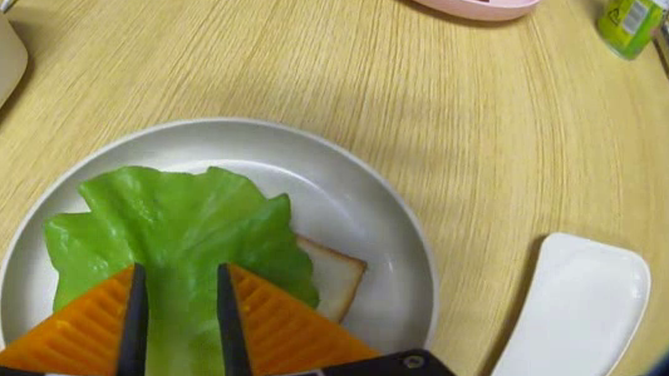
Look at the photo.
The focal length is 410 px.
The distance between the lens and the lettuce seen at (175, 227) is 6.0 inches.
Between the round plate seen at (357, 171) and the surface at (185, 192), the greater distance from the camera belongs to the round plate seen at (357, 171).
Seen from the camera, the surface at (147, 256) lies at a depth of 5.7 inches.
